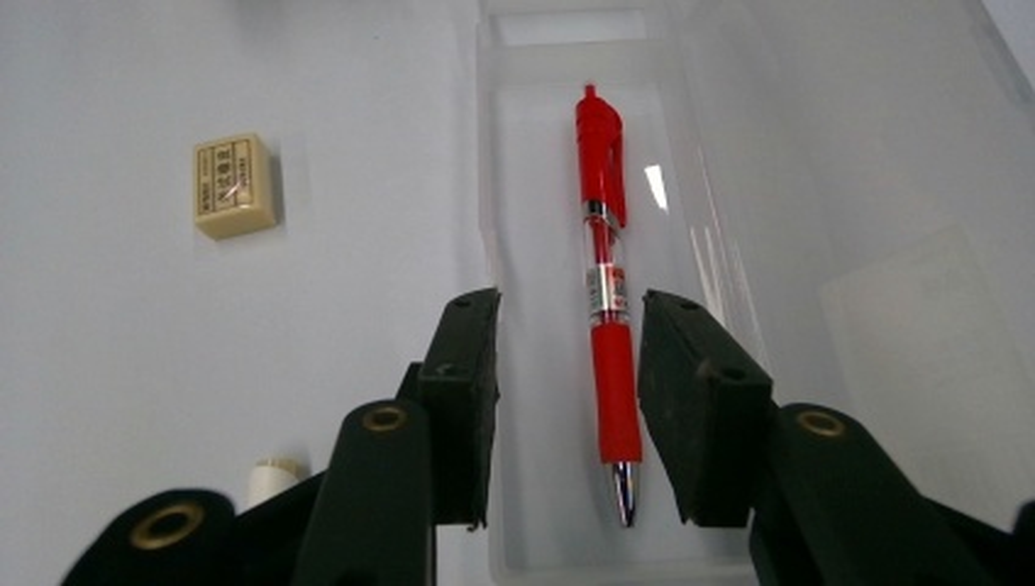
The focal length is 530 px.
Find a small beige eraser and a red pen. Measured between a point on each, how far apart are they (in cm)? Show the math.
Small beige eraser: pixel (230, 159), depth ≈ 18.0 cm
Red pen: pixel (599, 120), depth ≈ 18.5 cm
Offset in the image plane ≈ 12.7 cm
Depth offset = 18.5 - 18.0 = 0.5 cm
Total distance = √(offset in the image plane² + depth offset²) = √(12.7² + 0.5²) = 12.7 cm
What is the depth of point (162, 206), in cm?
18.8
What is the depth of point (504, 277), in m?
0.175
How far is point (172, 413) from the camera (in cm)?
15.9
